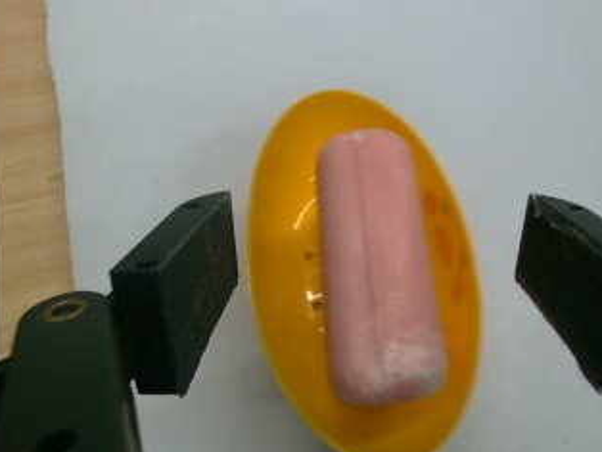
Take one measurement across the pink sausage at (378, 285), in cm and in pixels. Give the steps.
Actual span: about 8.7 cm
Edges: (359, 130), (393, 400)
Span in the image = sqrt((393 - 359)^2 + (400 - 130)^2) = 272 px
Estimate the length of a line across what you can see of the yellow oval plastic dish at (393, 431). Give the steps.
Actual span: about 7.1 cm
Edges: (252, 289), (471, 262)
Span in the image = sqrt((471 - 252)^2 + (289 - 262)^2) = 221 px
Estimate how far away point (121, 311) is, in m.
0.073
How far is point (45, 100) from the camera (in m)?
0.222
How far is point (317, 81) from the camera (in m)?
0.231
